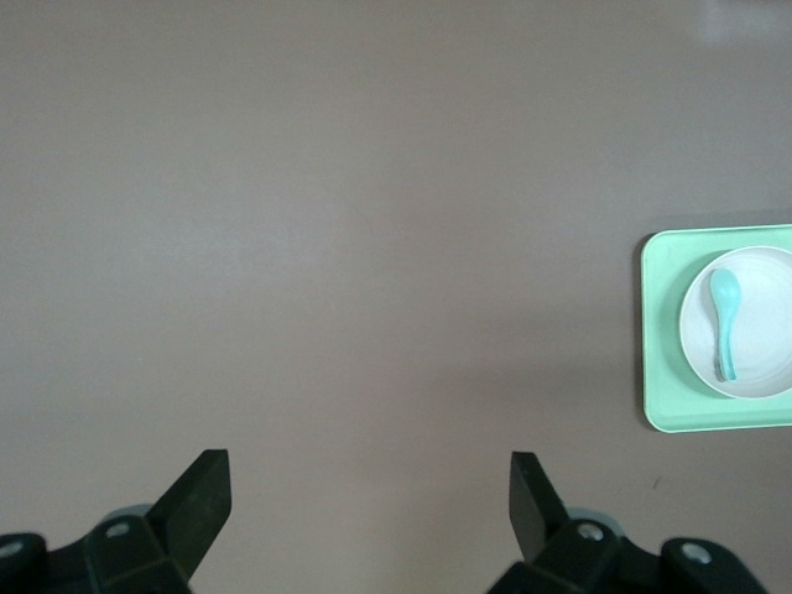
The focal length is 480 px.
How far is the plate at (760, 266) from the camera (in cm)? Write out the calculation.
True size ≈ 19.0 cm
Edges: (735, 250), (735, 396)
Apparent size = 396 - 250 = 146 px
Depth = focal length * true size / apparent size = 480 * 19.0 / 146 = 62.5 cm
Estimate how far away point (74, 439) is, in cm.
62.0
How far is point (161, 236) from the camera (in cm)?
60.7
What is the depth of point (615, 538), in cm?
10.4
